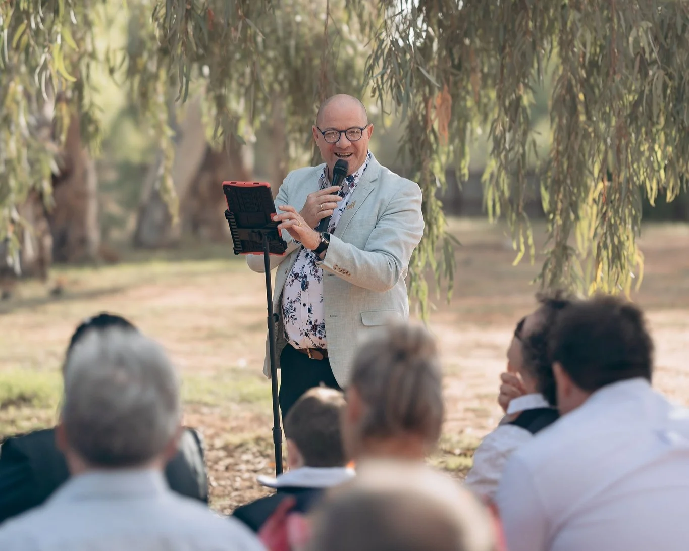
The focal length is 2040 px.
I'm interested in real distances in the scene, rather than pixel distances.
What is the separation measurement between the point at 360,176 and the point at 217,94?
115 inches

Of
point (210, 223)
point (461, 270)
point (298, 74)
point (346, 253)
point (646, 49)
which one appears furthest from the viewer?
point (210, 223)

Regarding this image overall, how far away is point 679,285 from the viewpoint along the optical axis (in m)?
33.1

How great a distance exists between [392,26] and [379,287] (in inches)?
83.6

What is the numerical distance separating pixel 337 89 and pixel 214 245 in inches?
1575

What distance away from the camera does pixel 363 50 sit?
1571 cm

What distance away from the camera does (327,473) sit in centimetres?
485

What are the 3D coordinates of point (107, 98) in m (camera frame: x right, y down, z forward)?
(-5.61, -4.19, 48.28)

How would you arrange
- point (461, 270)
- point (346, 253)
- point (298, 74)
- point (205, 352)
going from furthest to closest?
1. point (461, 270)
2. point (205, 352)
3. point (298, 74)
4. point (346, 253)

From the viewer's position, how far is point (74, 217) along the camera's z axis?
131 feet

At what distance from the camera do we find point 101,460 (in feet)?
12.2

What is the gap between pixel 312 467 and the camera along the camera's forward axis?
492 cm

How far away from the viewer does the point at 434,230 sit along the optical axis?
11.5m

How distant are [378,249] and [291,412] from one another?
2.99m

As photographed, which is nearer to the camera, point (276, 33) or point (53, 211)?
point (276, 33)

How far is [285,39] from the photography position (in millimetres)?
14828

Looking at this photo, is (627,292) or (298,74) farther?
(298,74)

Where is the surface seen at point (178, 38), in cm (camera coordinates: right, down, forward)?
(-74, -107, 914)

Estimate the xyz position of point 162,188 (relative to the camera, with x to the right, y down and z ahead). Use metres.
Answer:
(-1.45, -0.69, 16.22)

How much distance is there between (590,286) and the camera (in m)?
10.6

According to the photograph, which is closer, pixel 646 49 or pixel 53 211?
pixel 646 49

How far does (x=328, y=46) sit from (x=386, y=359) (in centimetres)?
813

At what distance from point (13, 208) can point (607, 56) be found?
675 centimetres
